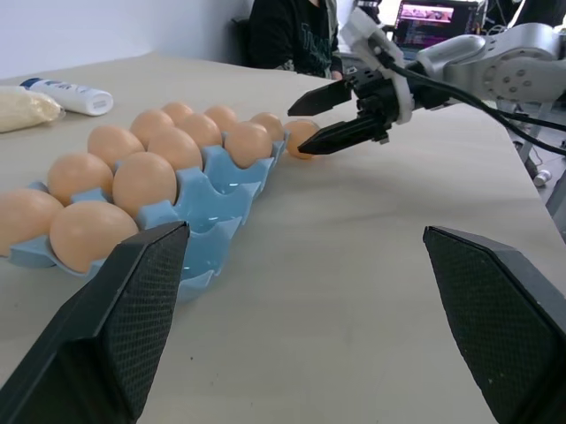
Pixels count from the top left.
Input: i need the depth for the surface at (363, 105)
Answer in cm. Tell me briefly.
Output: The range from the camera to the surface at (363, 105) is 32.0 centimeters.
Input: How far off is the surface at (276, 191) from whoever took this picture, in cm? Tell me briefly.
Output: The distance between the lens and the surface at (276, 191) is 30.3 centimeters.
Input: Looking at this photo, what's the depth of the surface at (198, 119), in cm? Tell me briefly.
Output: The surface at (198, 119) is at a depth of 31.0 centimeters.
